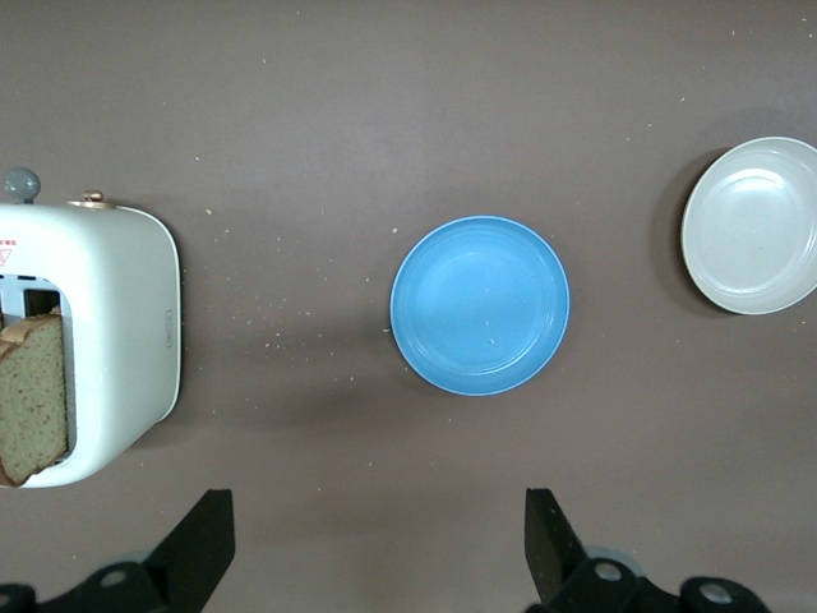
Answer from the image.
What is the position of the bread slice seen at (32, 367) expressed in the camera frame? Axes: x right, y up, z forward. Answer in cm.
(-26.6, -3.9, 34.3)
Determine the vector, in cm, from the camera's origin to the white toaster, with components along x right, y up, z forward.
(-23.9, 4.0, 37.0)
